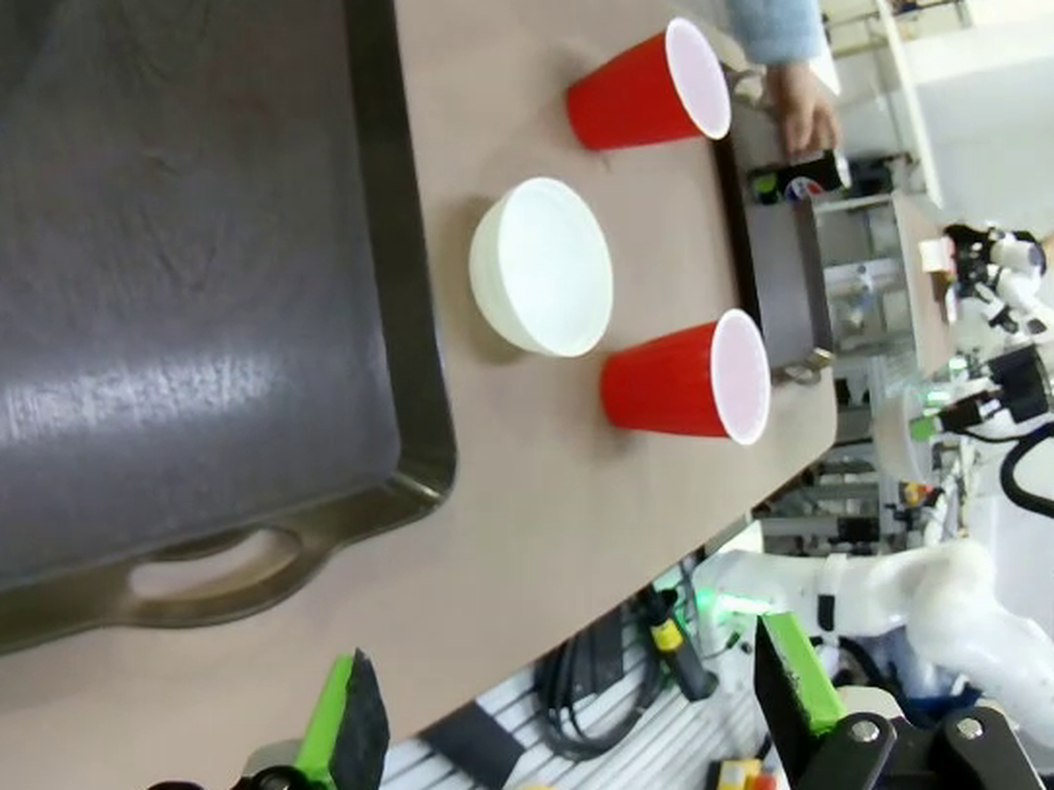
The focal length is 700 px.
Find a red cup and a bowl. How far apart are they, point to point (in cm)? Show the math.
Red cup: at (660, 94), depth ~ 44.9 cm
Bowl: at (540, 259), depth ~ 43.7 cm
Gap across the image ~ 14.6 cm
Depth gap = 44.9 - 43.7 = 1.2 cm
Total distance = sqrt(gap across the image**2 + depth gap**2) = sqrt(14.6**2 + 1.2**2) = 14.6 cm
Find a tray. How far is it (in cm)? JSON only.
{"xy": [177, 346], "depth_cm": 29.2}
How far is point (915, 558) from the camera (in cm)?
82.4
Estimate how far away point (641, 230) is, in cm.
60.1
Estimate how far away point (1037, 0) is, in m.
2.854
